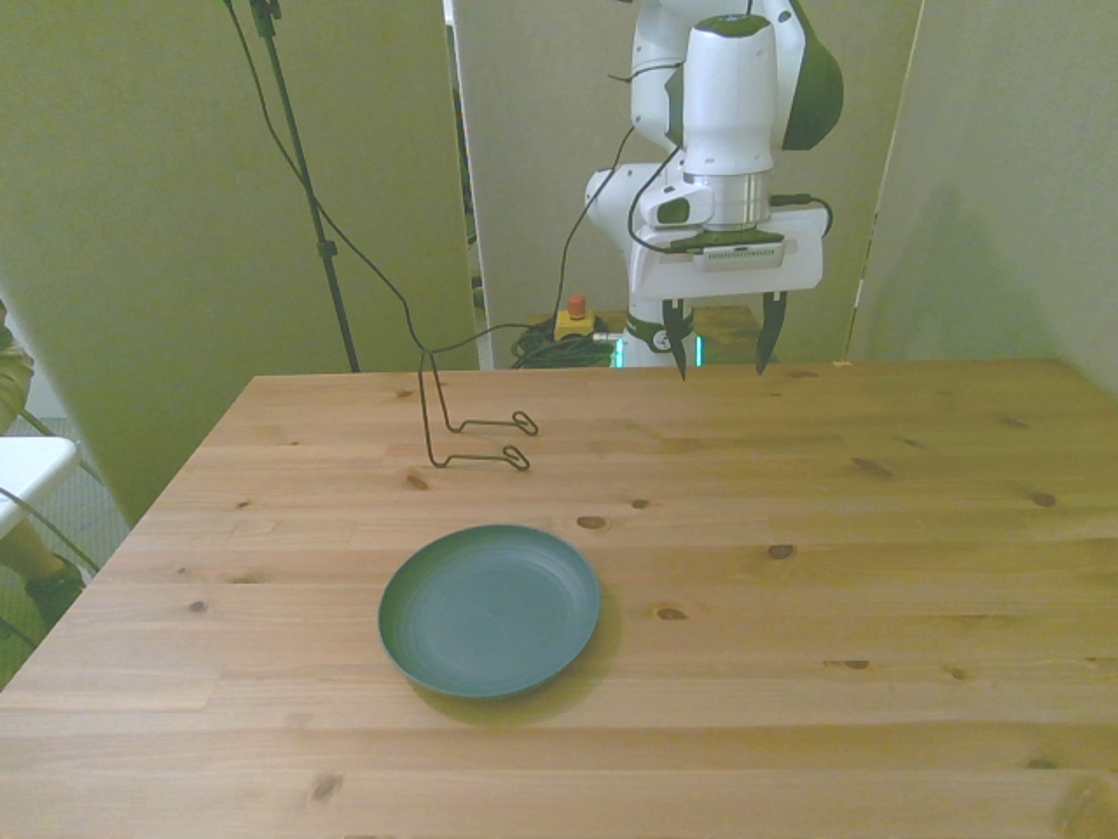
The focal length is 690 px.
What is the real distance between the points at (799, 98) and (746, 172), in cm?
11.8
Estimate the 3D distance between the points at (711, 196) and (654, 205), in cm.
5.7
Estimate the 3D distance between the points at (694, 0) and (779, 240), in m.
0.329
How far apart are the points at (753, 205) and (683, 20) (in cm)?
33.1
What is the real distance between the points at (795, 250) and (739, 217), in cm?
8.3
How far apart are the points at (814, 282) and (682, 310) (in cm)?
13.8
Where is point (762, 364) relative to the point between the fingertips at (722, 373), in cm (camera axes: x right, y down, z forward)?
4.0, -0.9, -1.7
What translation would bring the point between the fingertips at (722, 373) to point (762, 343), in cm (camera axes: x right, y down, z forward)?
3.7, -3.0, -2.9
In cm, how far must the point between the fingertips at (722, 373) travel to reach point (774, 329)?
7.5
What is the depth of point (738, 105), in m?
0.609
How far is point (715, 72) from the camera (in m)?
0.603
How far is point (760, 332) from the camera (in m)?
0.752
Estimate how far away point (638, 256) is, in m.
0.693
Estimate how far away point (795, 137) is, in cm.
70.7
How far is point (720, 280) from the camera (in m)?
0.710
